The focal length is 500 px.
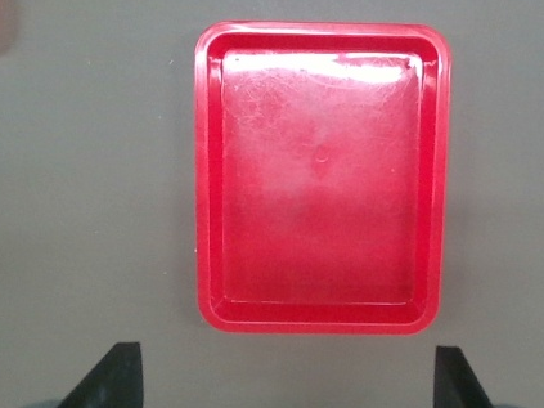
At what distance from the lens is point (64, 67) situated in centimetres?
55.9

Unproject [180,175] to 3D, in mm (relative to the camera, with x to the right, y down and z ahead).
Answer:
(-100, -32, 568)

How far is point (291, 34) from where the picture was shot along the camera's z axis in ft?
1.66

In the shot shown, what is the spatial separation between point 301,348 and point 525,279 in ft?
0.89

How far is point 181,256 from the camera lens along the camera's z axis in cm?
58.4

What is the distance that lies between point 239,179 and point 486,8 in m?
0.33

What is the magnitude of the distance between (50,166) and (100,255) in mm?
114

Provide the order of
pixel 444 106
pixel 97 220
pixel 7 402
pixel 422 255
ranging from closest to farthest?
pixel 444 106, pixel 422 255, pixel 97 220, pixel 7 402

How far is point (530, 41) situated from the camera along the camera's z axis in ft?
1.65

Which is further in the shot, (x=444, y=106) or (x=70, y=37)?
(x=70, y=37)

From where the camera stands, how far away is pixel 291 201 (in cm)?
55.9

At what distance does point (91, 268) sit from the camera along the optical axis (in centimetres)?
59.7

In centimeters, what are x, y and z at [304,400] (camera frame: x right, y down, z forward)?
(4.0, 23.3, 60.2)

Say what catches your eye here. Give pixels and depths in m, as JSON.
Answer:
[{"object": "tray", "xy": [211, 187], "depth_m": 0.542}]

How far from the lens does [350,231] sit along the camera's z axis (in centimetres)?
55.8

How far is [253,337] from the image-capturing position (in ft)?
1.95

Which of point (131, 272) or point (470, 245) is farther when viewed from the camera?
point (131, 272)

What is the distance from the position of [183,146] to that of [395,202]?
0.801 feet
